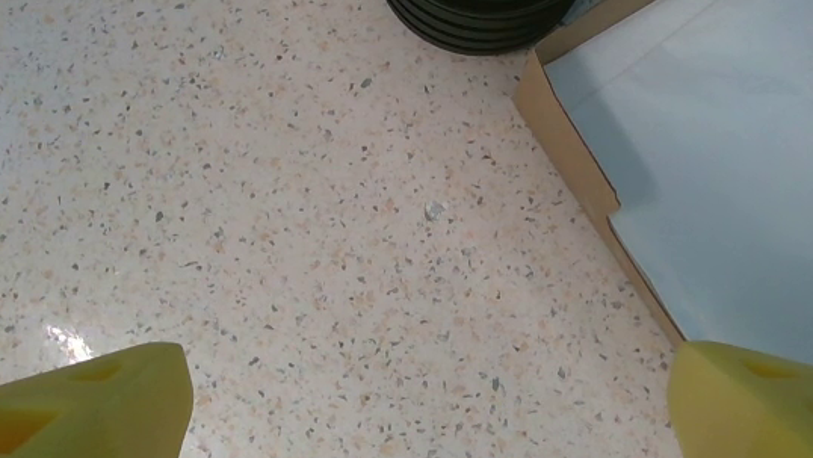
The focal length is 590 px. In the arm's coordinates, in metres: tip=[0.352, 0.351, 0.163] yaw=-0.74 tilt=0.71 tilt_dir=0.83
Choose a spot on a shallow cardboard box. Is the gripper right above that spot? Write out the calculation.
Shallow cardboard box: at (535, 100)
Spot straight below the gripper: (426, 330)
Offset right in the image ≈ 0.042 m
Offset up in the image ≈ 0.084 m
Image right, in the arm's axes = (cos(yaw), sin(yaw)) = (cos(-0.74), sin(-0.74)) = (0.738, -0.674)
Image up, in the arm's axes = (-sin(yaw), cos(yaw)) = (0.674, 0.738)
Move = offset right × image right + offset up × image up = 0.042 × (0.738, -0.674) + 0.084 × (0.674, 0.738) = (0.088, 0.034) m
New position = tip + move = (0.352, 0.351) + (0.088, 0.034) = (0.440, 0.385) m
Length of the move = √(0.088² + 0.034²) = 0.094 m
Lined up (within 0.02 m)? 0.094 ≥ 0.02, so no
